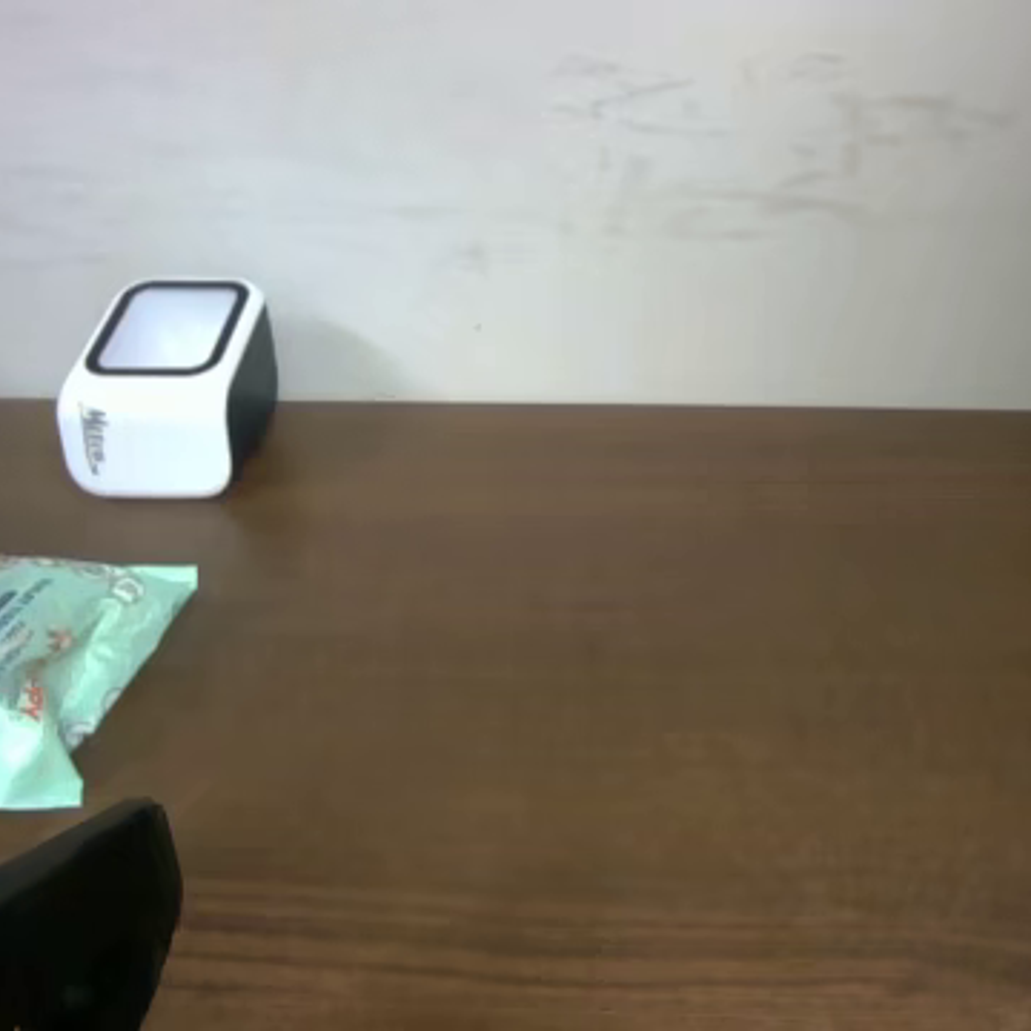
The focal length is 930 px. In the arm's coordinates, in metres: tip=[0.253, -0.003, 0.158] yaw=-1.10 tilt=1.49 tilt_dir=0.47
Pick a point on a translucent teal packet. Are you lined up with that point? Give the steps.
Translucent teal packet: at (7, 691)
Where the gripper would land if it went straight down: below the picture
Offset right in the picture ≈ -0.208 m
Offset up in the picture ≈ 0.173 m
Picture right, in the arm's axes = (cos(yaw), sin(yaw)) = (cos(-1.10), sin(-1.10)) = (0.454, -0.891)
Picture up, in the arm's axes = (-sin(yaw), cos(yaw)) = (0.891, 0.454)
Move = offset right × picture right + offset up × picture up = -0.208 × (0.454, -0.891) + 0.173 × (0.891, 0.454) = (0.060, 0.264) m
New position = tip + move = (0.253, -0.003) + (0.060, 0.264) = (0.313, 0.261) m
Length of the move = √(0.060² + 0.264²) = 0.271 m
Lined up (within 0.02 m)? 0.271 ≥ 0.02, so no
